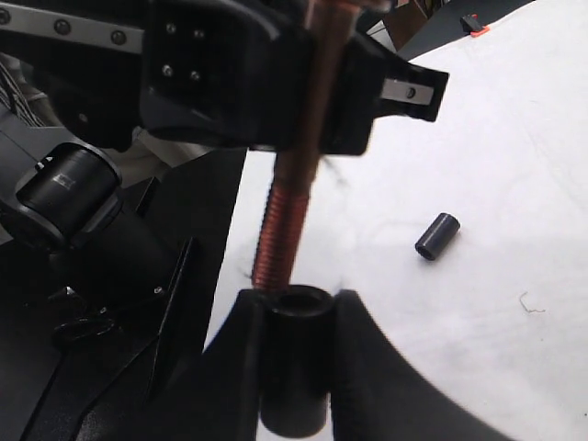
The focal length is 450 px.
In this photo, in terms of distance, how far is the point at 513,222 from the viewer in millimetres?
323

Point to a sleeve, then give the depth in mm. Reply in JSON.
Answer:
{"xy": [294, 363], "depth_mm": 104}

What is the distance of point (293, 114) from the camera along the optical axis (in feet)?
0.28

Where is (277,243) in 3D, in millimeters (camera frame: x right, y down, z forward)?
(-4, 9, 99)

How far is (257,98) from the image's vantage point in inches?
3.55

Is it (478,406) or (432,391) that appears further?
(478,406)

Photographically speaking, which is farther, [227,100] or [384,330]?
[384,330]

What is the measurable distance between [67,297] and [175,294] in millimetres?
179

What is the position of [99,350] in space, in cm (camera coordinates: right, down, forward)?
(-19.2, 14.5, 44.2)

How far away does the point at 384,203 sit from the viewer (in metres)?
0.41

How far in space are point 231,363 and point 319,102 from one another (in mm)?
51

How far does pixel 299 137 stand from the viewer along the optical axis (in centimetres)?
8.8

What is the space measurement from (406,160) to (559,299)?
0.20 metres

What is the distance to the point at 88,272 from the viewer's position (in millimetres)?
431

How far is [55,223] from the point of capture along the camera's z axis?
0.39 m

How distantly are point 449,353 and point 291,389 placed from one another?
199mm

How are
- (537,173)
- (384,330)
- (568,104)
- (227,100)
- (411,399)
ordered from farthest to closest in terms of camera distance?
1. (568,104)
2. (537,173)
3. (384,330)
4. (227,100)
5. (411,399)

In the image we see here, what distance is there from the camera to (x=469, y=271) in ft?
1.02
